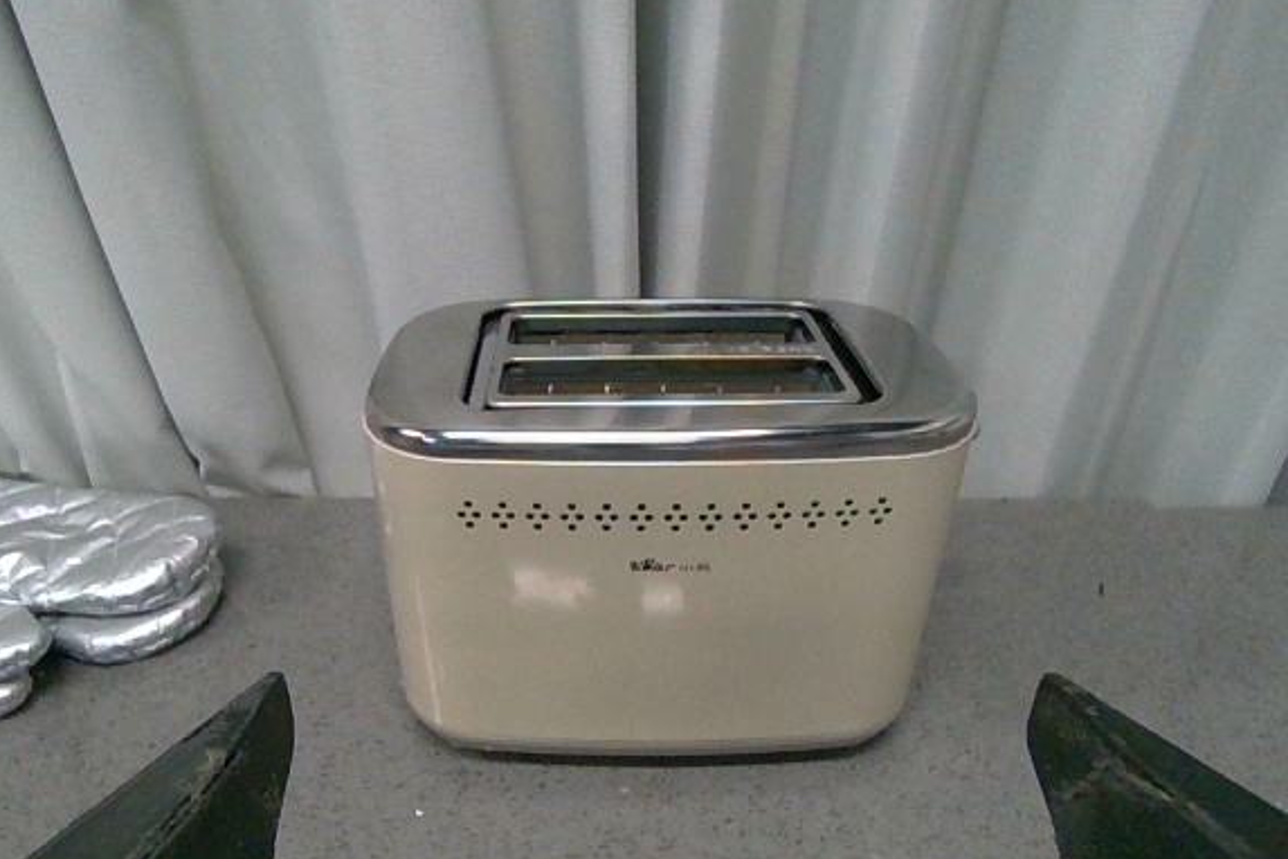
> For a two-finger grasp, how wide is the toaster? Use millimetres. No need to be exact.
229
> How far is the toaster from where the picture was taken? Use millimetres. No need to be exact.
349
